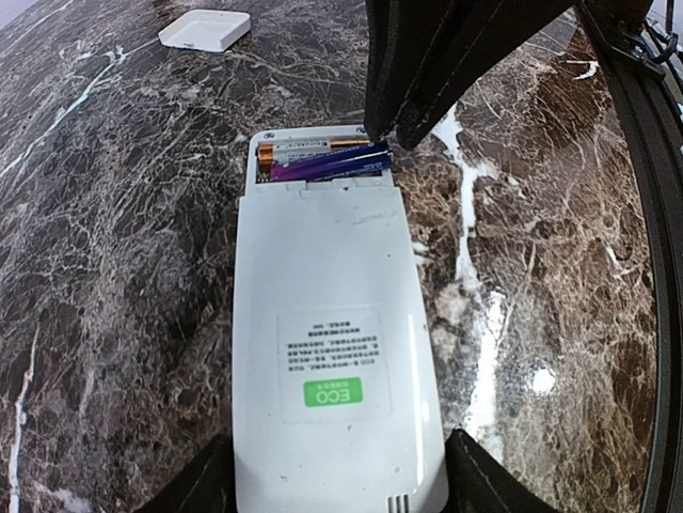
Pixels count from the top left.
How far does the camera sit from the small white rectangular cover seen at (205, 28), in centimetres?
The camera is 19.3 centimetres from the small white rectangular cover seen at (205, 28).

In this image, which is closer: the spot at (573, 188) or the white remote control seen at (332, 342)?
The white remote control seen at (332, 342) is closer.

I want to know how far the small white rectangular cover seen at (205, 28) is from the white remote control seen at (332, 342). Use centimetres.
21.2 centimetres

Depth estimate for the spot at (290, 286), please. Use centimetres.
About 10.3 centimetres.

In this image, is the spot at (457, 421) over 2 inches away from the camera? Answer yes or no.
Yes

